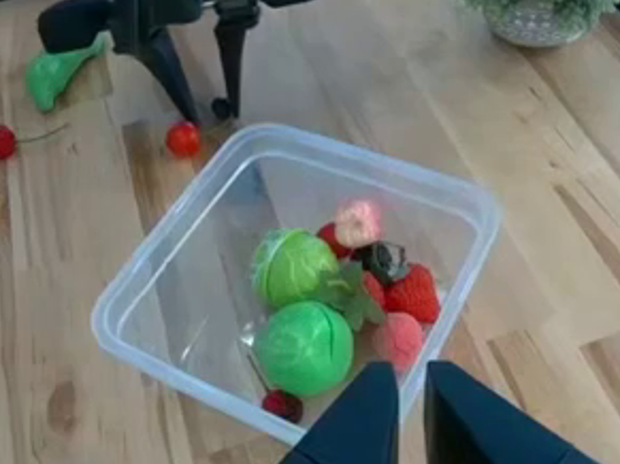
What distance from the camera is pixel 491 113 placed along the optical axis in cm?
52.6

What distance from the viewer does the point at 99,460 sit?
1.250 ft

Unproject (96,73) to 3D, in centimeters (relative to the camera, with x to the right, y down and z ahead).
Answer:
(-18.1, -13.4, 60.8)

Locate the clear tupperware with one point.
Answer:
(214, 288)

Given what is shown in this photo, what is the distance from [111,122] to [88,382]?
0.765ft

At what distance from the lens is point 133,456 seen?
1.245ft

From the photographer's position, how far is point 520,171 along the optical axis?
484 mm

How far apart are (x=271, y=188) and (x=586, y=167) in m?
0.221

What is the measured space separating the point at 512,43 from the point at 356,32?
132 mm

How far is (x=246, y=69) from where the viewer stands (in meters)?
0.590

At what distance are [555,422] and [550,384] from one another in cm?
2.3

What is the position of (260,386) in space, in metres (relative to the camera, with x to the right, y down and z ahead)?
(-0.028, 0.089, 0.397)

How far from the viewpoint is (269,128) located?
46.5 cm

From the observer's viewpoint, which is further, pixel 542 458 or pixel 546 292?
pixel 546 292

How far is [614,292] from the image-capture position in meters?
0.413

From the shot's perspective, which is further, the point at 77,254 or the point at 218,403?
the point at 77,254

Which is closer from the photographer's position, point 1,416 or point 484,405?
point 484,405

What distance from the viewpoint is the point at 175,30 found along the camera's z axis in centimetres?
63.8
